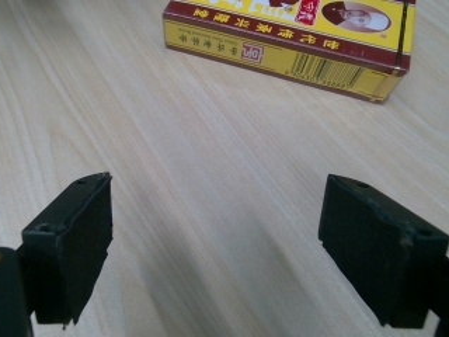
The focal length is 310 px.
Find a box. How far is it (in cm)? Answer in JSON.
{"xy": [289, 42], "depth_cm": 14.5}
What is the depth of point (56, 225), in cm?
6.4
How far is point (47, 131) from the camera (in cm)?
15.3
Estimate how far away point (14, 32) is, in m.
0.187
